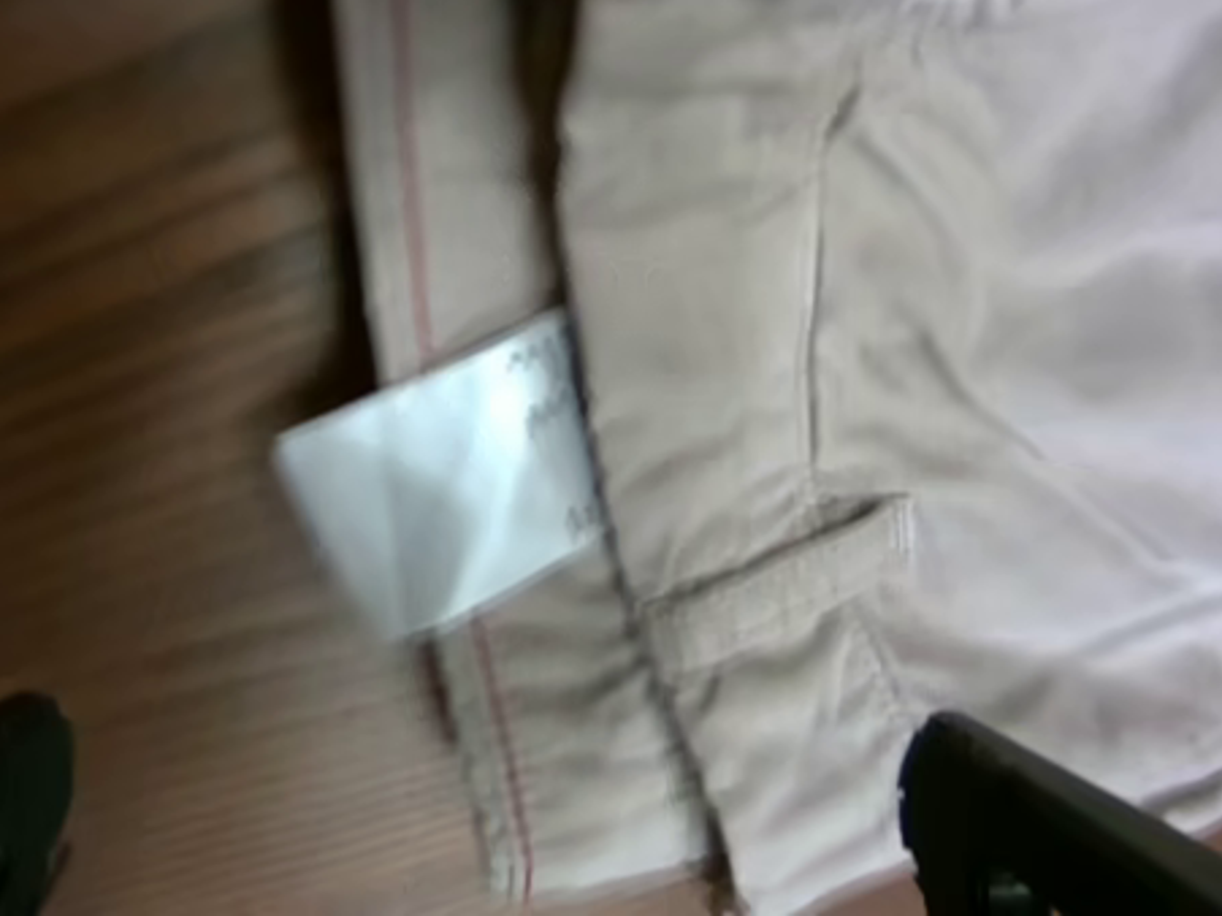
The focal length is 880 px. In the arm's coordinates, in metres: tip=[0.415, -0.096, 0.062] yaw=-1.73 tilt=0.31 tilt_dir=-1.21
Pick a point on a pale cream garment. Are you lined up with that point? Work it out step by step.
Pale cream garment: pixel (957, 201)
Going straight down, the gripper lands at: (412, 568)
Error right in the picture ≈ 0.083 m
Error up in the picture ≈ 0.055 m
Picture right, in the arm's axes = (cos(yaw), sin(yaw)) = (cos(-1.73), sin(-1.73)) = (-0.159, -0.987)
Picture up, in the arm's axes = (-sin(yaw), cos(yaw)) = (0.987, -0.159)
Move = error right · picture right + error up · picture up = 0.083 · (-0.159, -0.987) + 0.055 · (0.987, -0.159) = (0.041, -0.091) m
Goal = tip + move = (0.415, -0.096) + (0.041, -0.091) = (0.456, -0.187) m
Length of the move = √(0.041² + (-0.091)²) = 0.100 m
Lined up (within 0.02 m)? 0.100 ≥ 0.02, so no
